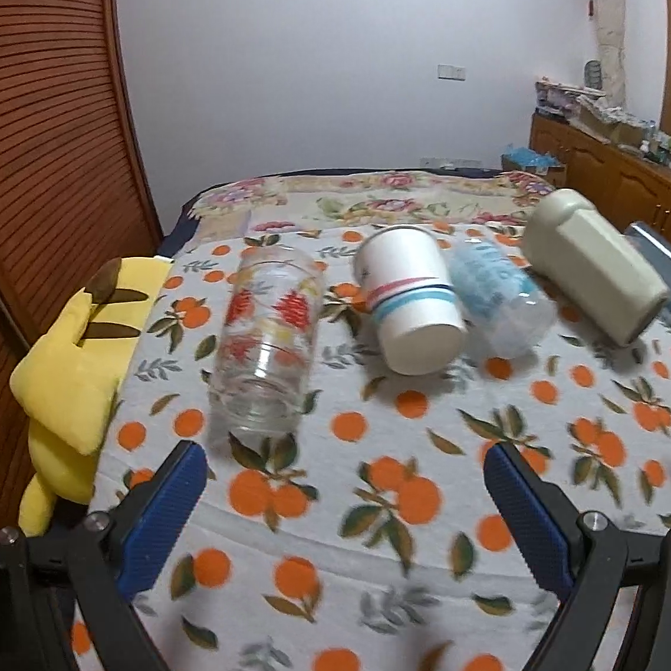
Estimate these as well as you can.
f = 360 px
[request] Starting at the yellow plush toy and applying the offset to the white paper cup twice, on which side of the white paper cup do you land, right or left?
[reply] right
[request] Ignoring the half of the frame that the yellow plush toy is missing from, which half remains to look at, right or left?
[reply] left
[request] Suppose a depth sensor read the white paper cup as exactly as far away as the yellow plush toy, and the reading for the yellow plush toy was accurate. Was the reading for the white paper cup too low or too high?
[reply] too high
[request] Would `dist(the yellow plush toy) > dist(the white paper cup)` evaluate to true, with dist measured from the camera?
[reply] yes
